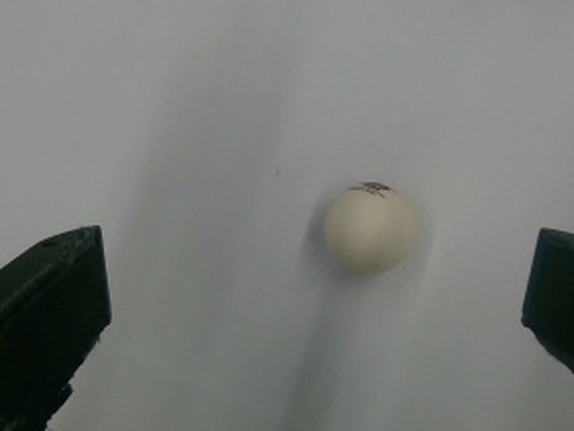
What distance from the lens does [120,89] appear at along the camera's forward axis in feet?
0.82

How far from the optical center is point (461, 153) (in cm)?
20.8

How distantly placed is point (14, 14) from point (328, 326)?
0.28m

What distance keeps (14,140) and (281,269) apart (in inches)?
7.41

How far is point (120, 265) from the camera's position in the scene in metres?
0.23

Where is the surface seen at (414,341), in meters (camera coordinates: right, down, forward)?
(0.060, 0.059, 0.200)

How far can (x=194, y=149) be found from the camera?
23.6 cm

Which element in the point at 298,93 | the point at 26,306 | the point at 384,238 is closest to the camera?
the point at 26,306

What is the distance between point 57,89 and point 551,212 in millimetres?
282

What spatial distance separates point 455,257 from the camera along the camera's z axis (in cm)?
20.2

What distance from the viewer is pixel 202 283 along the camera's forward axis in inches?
8.83

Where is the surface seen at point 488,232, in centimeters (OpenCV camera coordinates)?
(9.4, 0.8, 20.1)

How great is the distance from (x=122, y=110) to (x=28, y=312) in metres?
0.21

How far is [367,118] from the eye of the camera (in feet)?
0.72

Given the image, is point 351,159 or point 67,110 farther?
point 67,110

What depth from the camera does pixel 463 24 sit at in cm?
21.7

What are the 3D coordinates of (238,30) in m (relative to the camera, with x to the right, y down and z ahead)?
(-0.028, -0.106, 0.241)

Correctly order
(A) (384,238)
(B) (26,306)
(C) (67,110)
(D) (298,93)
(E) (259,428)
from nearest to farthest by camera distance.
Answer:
(B) (26,306)
(A) (384,238)
(E) (259,428)
(D) (298,93)
(C) (67,110)

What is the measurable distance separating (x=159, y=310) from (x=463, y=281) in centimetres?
15.4

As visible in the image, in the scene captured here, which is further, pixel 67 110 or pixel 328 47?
pixel 67 110

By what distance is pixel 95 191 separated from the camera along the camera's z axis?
0.24 metres

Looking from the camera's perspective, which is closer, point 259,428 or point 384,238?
point 384,238

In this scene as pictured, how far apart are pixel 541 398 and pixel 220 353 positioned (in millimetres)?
149
